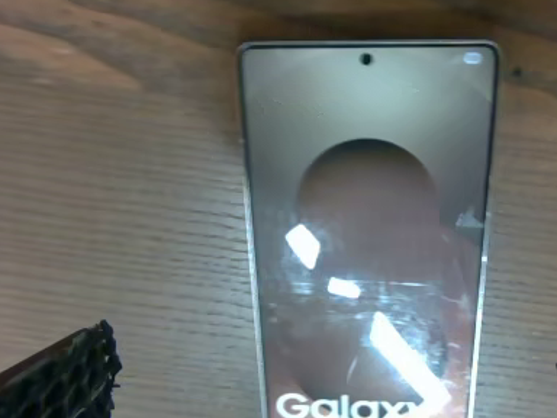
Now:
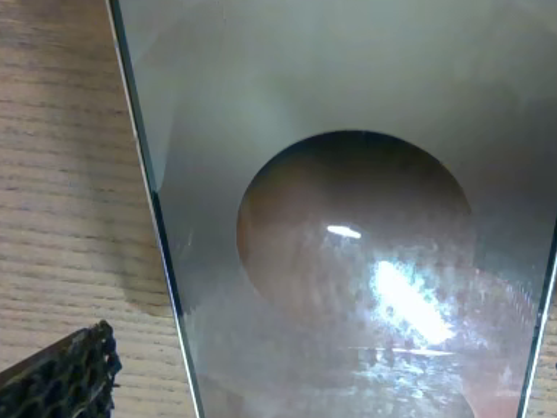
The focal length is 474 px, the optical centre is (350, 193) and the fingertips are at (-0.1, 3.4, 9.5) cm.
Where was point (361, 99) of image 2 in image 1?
[370, 122]
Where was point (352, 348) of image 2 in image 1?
[364, 282]
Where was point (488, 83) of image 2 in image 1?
[439, 113]
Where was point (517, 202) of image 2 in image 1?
[461, 182]
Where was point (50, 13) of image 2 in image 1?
[197, 76]
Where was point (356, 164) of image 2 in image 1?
[367, 159]
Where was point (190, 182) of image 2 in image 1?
[271, 169]
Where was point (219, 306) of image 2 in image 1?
[281, 254]
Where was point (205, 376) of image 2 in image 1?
[266, 306]
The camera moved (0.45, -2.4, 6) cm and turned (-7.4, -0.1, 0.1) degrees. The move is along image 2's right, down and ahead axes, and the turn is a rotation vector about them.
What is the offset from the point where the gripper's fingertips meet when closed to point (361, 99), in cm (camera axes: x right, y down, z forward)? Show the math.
In image 1: (370, 122)
Lens distortion: small
Without the rotation = (370, 122) rotated by (7.4, 0.1, -0.1) degrees = (371, 58)
Disparity in y = 58 - 99 = -41 px
Pixels from centre = 58 - 193 = -135 px
Depth = (focal length × move down - pixels from centre × move ahead) / disparity = (474 × (-2.4) - (-135) × 6) / (-41) = (-1137.6 - (-810)) / (-41) = -327.6 / (-41) = 8.0 cm
Right of the camera = (x - centre x) × depth / focal length = (361 - 350) × 8.0 / 474 = 0.2 cm
Down from the camera = (y - centre y) × depth / focal length = (99 - 193) × 8.0 / 474 = -1.6 cm
Offset = (right, down, depth) - fingertips = (0.2, -1.6, 8.0) - (-0.1, 3.4, 9.5) = (0.3, -5.0, -1.5) cm
Would the fingertips close on that exact spot? no
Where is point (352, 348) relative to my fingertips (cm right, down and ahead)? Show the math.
In image 1: (364, 282)
Lens distortion: small
Without the rotation = (364, 282) rotated by (7.4, 0.1, -0.1) degrees = (365, 220)
Disparity in y = 220 - 348 = -128 px
Pixels from centre = 220 - 193 = 27 px
Depth = (focal length × move down - pixels from centre × move ahead) / disparity = (474 × (-2.4) - 27 × 6) / (-128) = (-1137.6 - 162) / (-128) = -1299.6 / (-128) = 10.2 cm
Right of the camera = (x - centre x) × depth / focal length = (352 - 350) × 10.2 / 474 = 0.0 cm
Down from the camera = (y - centre y) × depth / focal length = (348 - 193) × 10.2 / 474 = 3.3 cm
Offset = (right, down, depth) - fingertips = (0.0, 3.3, 10.2) - (-0.1, 3.4, 9.5) = (0.1, -0.1, 0.7) cm
Would the fingertips close on that exact spot? maybe
